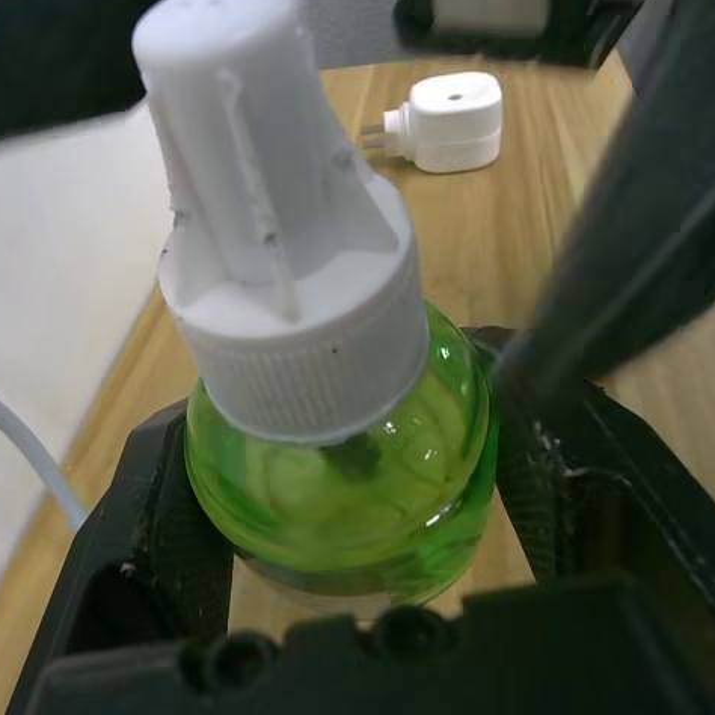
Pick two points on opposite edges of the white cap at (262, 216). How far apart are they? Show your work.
True size ~ 2.4 cm
Edges: (173, 228), (401, 198)
Size in pixels = sqrt((401 - 173)**2 + (228 - 198)**2) = 230 px
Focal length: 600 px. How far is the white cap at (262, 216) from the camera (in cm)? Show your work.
Depth = focal length * true size / size in pixels = 600 * 2.4 / 230 = 6.3 cm
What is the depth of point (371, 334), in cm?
6.0
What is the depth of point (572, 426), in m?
0.07
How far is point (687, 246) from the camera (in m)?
0.06
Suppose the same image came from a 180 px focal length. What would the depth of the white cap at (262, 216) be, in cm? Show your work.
Depth = focal length * true size / size in pixels = 180 * 2.4 / 230 = 1.9 cm
